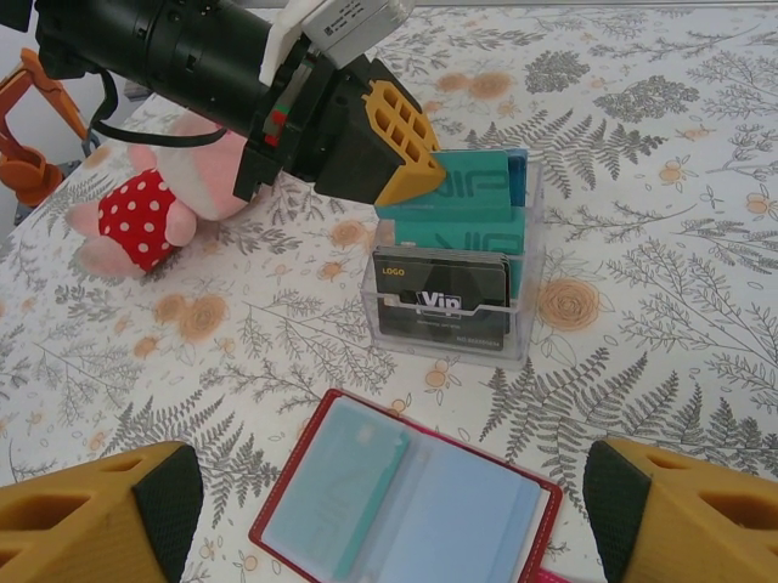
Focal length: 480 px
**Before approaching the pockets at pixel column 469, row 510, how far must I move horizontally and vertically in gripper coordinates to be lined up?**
right by 0.042 m and down by 0.149 m

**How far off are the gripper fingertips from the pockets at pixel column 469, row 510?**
0.190 m

